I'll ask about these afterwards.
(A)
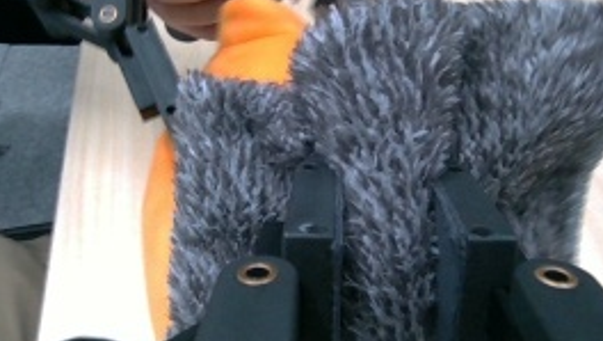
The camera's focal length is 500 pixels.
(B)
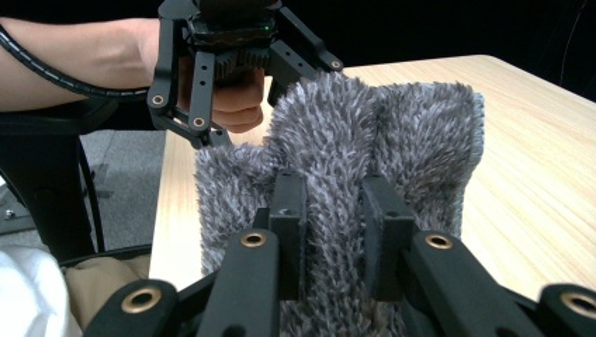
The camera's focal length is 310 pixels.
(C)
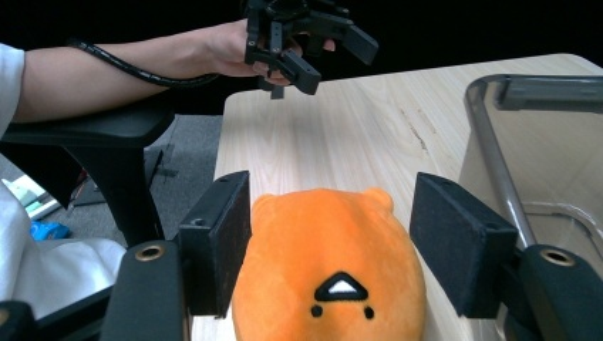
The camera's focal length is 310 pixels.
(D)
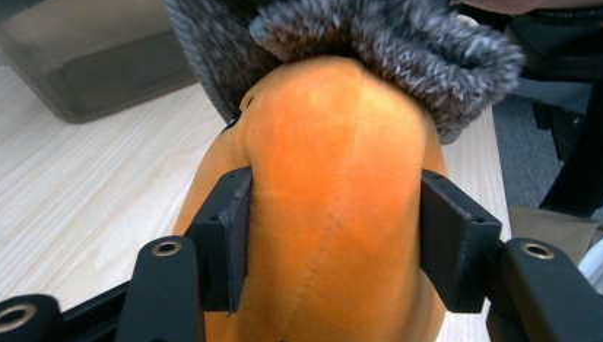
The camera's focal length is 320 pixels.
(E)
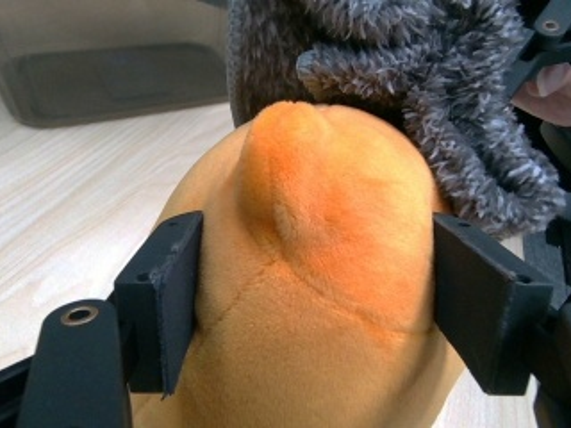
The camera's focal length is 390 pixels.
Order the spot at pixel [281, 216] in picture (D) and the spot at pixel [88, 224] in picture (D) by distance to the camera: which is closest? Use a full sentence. The spot at pixel [281, 216] in picture (D) and the spot at pixel [88, 224] in picture (D) differ in depth, and the closer of them is the spot at pixel [281, 216] in picture (D).
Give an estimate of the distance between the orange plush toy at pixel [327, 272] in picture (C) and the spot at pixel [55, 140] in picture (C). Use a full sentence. The distance of the orange plush toy at pixel [327, 272] in picture (C) from the spot at pixel [55, 140] in picture (C) is about 40.3 cm.
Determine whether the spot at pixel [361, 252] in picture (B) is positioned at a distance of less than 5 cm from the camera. no
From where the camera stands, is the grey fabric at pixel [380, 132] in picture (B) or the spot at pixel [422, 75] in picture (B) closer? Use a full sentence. From the camera's viewpoint, the closer of the grey fabric at pixel [380, 132] in picture (B) and the spot at pixel [422, 75] in picture (B) is the grey fabric at pixel [380, 132] in picture (B).
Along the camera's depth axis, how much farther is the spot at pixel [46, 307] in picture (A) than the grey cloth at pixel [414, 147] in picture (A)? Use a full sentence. With the grey cloth at pixel [414, 147] in picture (A) set to zero depth, the spot at pixel [46, 307] in picture (A) sits at 13.9 cm.
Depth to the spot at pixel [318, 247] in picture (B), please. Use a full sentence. Looking through the camera, the spot at pixel [318, 247] in picture (B) is about 9.0 cm away.
